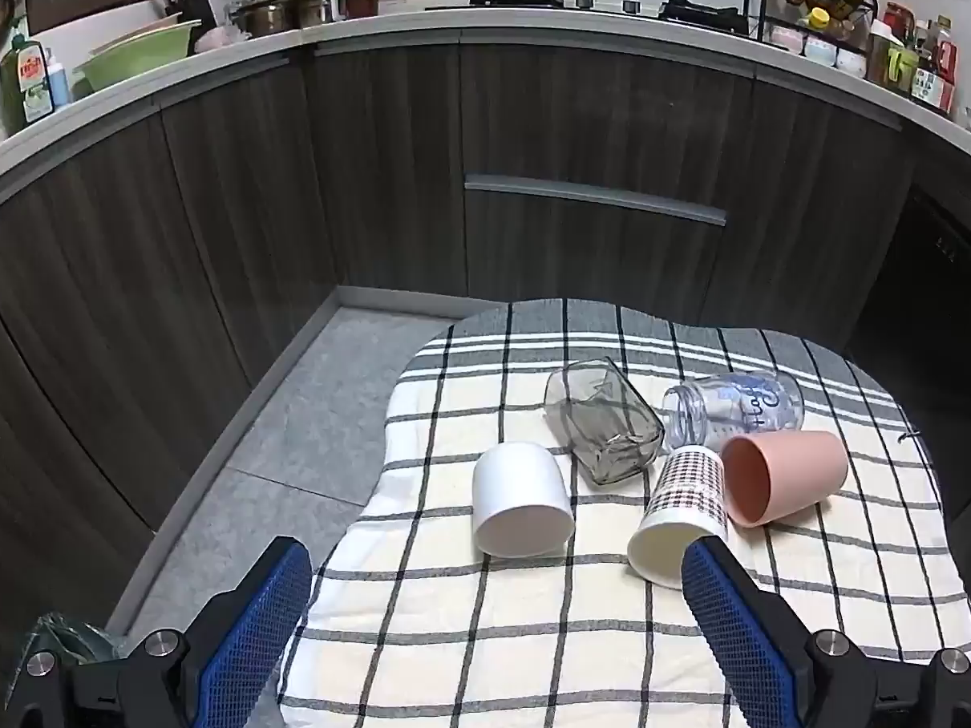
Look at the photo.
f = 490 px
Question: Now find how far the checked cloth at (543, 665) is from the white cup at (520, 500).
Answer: The straight-line distance between the white cup at (520, 500) and the checked cloth is 114 mm.

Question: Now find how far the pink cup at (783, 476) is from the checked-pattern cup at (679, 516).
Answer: The straight-line distance between the checked-pattern cup at (679, 516) and the pink cup at (783, 476) is 102 mm.

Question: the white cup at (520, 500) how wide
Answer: The width of the white cup at (520, 500) is 66 mm.

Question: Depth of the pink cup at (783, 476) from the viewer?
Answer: The depth of the pink cup at (783, 476) is 323 mm.

